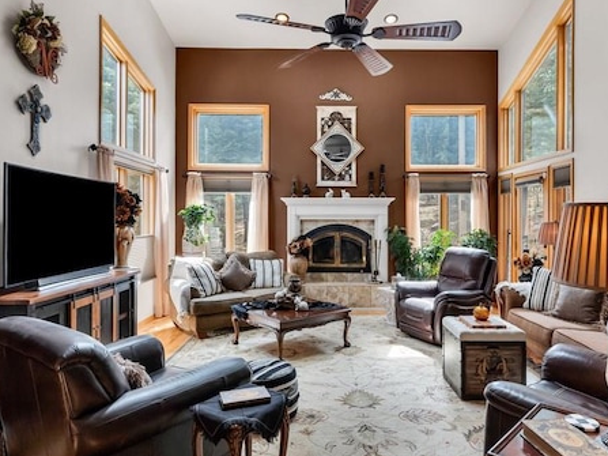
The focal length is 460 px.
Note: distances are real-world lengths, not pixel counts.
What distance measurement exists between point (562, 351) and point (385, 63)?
3.27 metres

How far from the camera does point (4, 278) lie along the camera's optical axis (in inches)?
122

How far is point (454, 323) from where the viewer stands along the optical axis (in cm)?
368

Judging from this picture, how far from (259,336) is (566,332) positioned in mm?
3259

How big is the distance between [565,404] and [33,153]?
13.0 ft

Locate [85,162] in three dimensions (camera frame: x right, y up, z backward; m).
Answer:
(-2.10, 0.63, -4.63)

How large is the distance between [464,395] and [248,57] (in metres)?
6.32

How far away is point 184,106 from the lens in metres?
7.79

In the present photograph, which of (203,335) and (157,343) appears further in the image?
(203,335)

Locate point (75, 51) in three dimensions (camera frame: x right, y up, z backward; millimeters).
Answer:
(-2068, 1616, -4358)

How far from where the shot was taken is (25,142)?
12.0ft

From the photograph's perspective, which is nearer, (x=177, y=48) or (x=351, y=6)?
(x=351, y=6)

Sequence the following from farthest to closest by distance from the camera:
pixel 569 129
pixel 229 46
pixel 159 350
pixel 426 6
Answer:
1. pixel 229 46
2. pixel 426 6
3. pixel 569 129
4. pixel 159 350

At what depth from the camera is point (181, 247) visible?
7860mm

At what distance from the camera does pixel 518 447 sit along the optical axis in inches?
58.0

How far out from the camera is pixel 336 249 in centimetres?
756

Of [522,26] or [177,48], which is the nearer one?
[522,26]

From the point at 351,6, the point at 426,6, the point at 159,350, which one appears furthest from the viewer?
the point at 426,6

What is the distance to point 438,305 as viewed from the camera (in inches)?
189

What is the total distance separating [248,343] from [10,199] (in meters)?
2.78

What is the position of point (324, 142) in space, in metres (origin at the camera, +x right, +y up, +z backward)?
(0.36, 1.43, -7.62)

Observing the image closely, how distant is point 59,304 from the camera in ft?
11.1

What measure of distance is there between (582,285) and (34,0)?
4.25m
